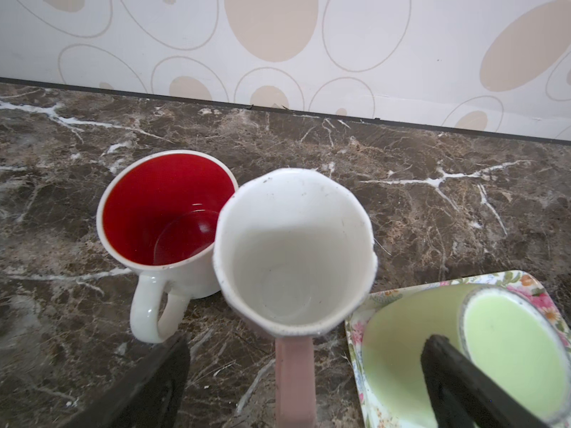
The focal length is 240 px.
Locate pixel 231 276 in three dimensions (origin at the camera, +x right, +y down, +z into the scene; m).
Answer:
(-0.025, 0.028, 0.116)

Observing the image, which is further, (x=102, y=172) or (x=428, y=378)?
(x=102, y=172)

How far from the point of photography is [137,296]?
0.477ft

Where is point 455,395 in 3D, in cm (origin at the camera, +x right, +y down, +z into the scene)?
(5.4, 5.4, 7.2)

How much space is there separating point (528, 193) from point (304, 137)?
0.31 meters

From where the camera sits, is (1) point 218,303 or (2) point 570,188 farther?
(2) point 570,188

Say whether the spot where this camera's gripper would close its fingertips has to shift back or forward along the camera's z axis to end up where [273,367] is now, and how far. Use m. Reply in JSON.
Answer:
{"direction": "forward", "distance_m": 0.095}

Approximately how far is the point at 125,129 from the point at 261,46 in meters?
0.19

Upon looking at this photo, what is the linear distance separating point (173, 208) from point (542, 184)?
1.538 ft

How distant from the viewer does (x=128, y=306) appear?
20.6cm

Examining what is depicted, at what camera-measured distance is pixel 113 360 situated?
0.619 feet

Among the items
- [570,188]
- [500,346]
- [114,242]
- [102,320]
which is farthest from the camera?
[570,188]

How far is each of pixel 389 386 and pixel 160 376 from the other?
146 mm

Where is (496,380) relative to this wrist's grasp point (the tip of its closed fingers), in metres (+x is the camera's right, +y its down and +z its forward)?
(0.088, 0.021, 0.007)

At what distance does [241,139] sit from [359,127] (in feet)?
0.54

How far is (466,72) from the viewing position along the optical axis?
0.32 metres

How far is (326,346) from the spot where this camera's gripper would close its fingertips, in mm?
121

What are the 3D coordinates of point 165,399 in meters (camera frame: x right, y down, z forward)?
(-0.040, 0.059, 0.086)

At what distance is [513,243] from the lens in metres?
0.26

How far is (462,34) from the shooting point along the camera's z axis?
28.1cm

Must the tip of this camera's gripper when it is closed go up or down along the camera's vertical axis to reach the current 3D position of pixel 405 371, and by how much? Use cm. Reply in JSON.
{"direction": "down", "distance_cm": 3.8}

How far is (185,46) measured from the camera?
0.31 metres

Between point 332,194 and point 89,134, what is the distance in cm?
29.8

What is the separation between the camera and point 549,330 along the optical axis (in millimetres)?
112

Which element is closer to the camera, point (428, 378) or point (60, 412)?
point (428, 378)

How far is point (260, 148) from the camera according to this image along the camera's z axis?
0.981ft

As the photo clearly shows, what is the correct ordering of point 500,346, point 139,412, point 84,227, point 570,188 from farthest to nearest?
point 570,188
point 84,227
point 500,346
point 139,412
